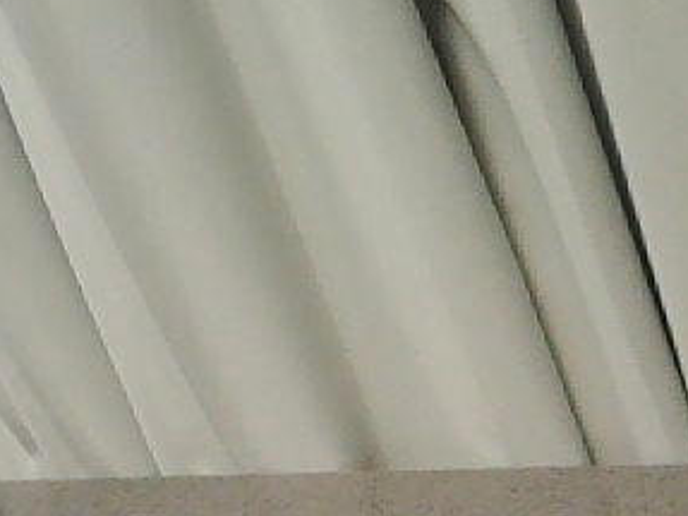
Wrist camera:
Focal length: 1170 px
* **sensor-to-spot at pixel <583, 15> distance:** 59.0 centimeters
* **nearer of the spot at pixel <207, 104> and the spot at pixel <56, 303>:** the spot at pixel <207, 104>
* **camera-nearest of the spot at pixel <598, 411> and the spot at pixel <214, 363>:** the spot at pixel <598, 411>
